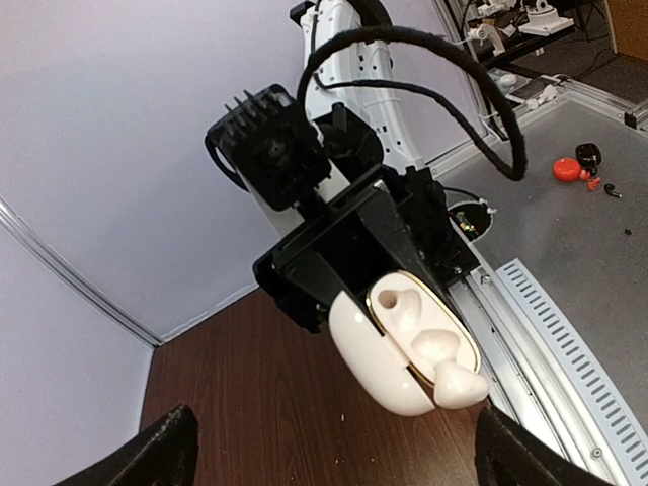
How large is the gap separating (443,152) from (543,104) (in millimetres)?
273

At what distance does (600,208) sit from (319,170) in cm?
47.4

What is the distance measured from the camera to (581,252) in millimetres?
378

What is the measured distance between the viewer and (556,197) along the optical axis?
0.458 metres

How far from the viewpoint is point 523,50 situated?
857 mm

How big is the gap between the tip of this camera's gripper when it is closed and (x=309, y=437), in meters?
0.392

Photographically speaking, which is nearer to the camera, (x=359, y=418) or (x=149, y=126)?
(x=359, y=418)

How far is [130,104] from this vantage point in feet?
1.710

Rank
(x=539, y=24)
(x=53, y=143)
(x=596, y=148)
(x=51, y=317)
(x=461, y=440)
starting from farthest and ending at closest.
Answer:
(x=539, y=24), (x=51, y=317), (x=53, y=143), (x=596, y=148), (x=461, y=440)

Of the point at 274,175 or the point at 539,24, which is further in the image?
the point at 539,24

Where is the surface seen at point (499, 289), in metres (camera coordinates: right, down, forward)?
(0.226, 0.048, 0.423)

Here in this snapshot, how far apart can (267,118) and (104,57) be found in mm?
599

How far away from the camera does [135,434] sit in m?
0.635

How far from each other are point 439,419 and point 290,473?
217mm

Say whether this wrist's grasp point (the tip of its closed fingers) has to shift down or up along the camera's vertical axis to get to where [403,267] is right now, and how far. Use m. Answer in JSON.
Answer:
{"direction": "up", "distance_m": 0.047}

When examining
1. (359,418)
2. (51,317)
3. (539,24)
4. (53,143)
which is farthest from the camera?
(539,24)

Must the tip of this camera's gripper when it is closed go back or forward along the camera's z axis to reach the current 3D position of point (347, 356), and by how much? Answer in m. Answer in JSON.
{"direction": "forward", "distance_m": 0.018}

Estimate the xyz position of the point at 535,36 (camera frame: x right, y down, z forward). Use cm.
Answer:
(68.2, -73.1, 85.1)

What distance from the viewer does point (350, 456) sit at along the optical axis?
1.242 ft

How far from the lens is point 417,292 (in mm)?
127

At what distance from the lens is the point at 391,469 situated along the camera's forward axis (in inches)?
13.45

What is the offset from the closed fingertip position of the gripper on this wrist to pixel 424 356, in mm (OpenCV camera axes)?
(31, -17, 19)

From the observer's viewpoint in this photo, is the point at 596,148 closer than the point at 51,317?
Yes

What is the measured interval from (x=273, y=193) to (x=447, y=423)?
1.108 feet

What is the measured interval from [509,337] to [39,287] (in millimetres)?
943

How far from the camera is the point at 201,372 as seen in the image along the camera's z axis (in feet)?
2.127

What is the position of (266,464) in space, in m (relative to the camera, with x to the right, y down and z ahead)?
(-0.097, 0.307, 0.427)
